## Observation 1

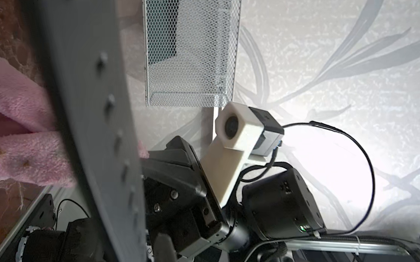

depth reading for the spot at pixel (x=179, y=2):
489 millimetres
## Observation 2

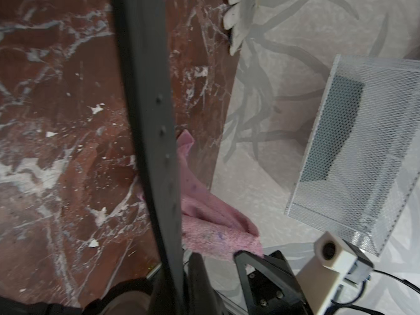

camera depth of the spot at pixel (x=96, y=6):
171 millimetres
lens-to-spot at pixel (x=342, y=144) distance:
519 millimetres
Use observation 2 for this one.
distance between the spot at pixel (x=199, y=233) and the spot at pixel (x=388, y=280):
576 millimetres
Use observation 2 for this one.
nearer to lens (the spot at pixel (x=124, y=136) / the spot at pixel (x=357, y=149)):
the spot at pixel (x=124, y=136)
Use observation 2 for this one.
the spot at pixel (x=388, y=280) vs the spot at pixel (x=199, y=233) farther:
the spot at pixel (x=388, y=280)
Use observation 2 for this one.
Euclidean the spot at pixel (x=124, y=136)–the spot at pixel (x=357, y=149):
523 millimetres
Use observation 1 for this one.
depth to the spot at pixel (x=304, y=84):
670 millimetres
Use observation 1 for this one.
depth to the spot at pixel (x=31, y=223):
394 millimetres
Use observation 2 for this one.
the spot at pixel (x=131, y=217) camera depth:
316 millimetres
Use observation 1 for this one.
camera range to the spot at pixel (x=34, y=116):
173 millimetres
